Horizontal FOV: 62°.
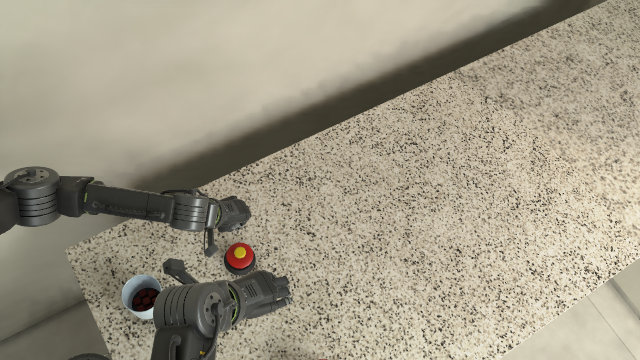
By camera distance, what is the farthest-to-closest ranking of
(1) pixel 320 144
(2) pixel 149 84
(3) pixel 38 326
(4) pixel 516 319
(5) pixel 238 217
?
(3) pixel 38 326, (1) pixel 320 144, (4) pixel 516 319, (2) pixel 149 84, (5) pixel 238 217

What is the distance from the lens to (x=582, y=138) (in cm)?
168.3

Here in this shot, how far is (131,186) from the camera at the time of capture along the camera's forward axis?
5.194 feet

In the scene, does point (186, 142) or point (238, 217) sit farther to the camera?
point (186, 142)

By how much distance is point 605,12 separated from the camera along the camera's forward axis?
6.399 feet

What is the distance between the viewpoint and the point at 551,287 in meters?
1.45

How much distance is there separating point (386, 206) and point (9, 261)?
1109mm

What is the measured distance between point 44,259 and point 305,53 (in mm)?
1034

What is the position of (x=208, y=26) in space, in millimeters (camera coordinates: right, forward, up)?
(-246, 1176, 338)

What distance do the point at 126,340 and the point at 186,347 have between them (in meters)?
0.72

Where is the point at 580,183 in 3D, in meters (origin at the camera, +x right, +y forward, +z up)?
(0.784, 1.607, -0.011)

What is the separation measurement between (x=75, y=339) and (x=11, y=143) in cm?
118.8

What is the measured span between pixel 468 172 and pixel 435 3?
0.54 meters

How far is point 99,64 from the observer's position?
1.09 m

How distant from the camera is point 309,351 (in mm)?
1283

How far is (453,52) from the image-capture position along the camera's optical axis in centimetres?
206.2

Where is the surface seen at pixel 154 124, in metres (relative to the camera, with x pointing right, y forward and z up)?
(-0.427, 1.379, 0.143)

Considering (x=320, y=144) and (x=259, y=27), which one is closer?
(x=259, y=27)

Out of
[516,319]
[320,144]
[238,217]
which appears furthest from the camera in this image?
[320,144]

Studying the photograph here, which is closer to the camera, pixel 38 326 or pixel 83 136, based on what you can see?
pixel 83 136

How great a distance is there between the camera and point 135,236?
134.3 cm

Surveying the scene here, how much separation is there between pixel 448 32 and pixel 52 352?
1.89 meters

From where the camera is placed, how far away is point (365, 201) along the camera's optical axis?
1478 millimetres
